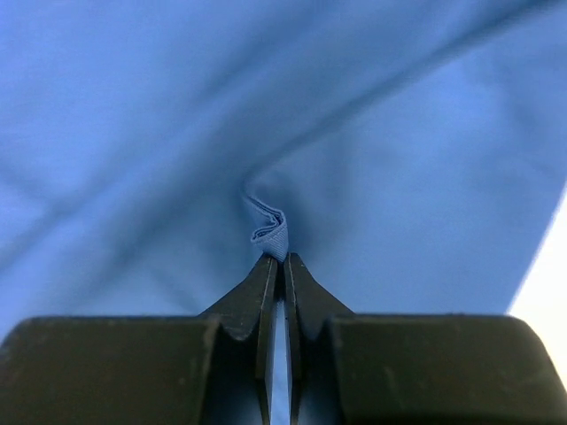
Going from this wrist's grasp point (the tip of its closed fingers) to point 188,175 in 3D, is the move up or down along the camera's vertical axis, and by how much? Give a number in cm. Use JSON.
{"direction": "up", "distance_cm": 3.4}

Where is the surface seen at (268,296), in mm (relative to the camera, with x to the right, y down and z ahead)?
(-4, 24, 99)

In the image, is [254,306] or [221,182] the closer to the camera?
[254,306]

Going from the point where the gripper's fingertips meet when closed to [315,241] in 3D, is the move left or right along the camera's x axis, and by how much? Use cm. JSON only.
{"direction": "right", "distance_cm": 1.9}

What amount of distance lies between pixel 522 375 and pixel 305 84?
0.469 ft

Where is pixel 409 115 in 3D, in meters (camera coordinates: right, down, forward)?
(0.061, -0.046, 0.167)

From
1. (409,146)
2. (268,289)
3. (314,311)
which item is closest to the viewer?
(314,311)

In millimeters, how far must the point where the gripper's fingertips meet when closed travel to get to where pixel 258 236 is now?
14

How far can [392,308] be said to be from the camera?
0.606ft

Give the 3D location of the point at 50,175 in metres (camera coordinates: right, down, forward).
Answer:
(-0.092, -0.014, 0.137)

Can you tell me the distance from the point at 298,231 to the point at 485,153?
0.342ft

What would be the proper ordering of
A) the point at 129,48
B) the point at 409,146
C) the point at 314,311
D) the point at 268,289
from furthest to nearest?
1. the point at 409,146
2. the point at 129,48
3. the point at 268,289
4. the point at 314,311

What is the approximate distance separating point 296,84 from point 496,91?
0.10m

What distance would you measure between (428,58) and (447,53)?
1.1 centimetres

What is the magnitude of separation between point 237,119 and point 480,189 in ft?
0.43

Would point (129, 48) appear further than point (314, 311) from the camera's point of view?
Yes

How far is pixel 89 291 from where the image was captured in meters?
0.15

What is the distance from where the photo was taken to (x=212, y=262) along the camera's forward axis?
0.16 meters

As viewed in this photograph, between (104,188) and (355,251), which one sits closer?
(104,188)

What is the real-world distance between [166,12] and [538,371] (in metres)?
0.15

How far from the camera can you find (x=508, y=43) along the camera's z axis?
168 millimetres

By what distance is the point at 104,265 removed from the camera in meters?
0.15

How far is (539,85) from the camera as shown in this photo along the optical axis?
17.1 centimetres

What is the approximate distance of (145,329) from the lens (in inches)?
1.29

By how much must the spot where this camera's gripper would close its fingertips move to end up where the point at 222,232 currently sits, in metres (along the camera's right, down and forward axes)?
(-0.024, -0.009, 0.011)

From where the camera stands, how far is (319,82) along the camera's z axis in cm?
15.5

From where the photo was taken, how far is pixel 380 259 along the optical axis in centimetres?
17.8
